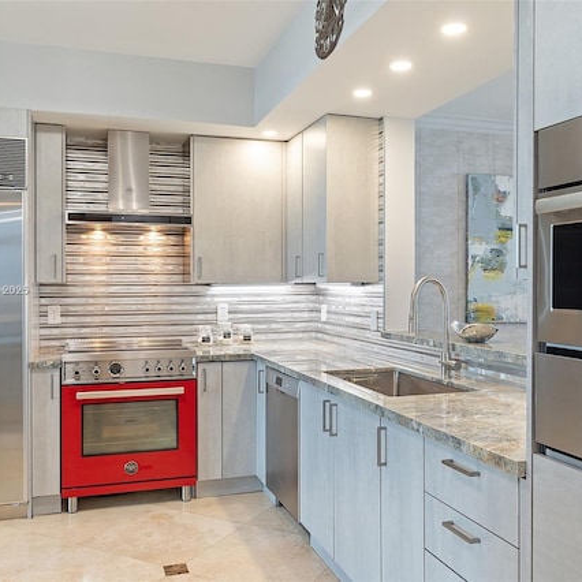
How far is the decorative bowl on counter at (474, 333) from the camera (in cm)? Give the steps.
Edges: (451, 327), (498, 330)
Actual size ~ 21.6 cm
Apparent size = sqrt((498 - 451)**2 + (330 - 327)**2) = 47 px
Focal length ~ 640 px
Distance = focal length * actual size / apparent size = 640 * 21.6 / 47 = 294.1 cm
